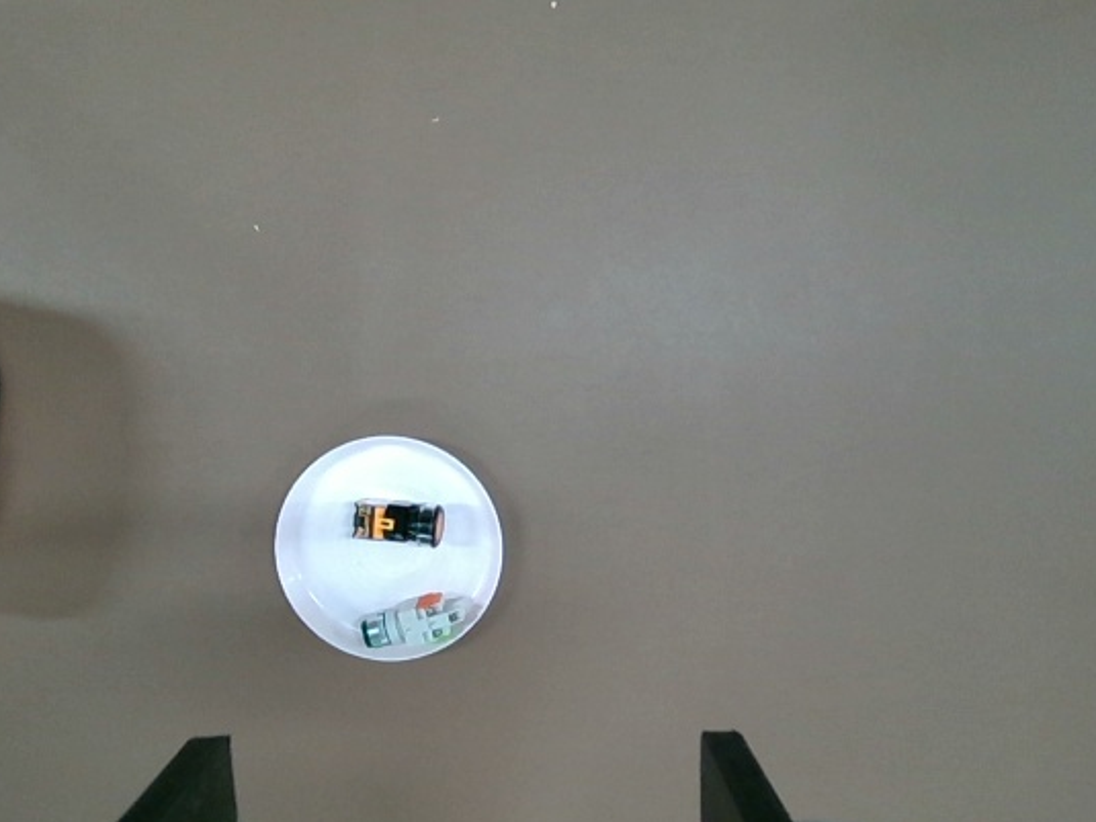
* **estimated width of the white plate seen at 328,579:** 18.3 centimeters.
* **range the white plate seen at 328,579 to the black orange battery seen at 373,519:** 7.7 centimeters.
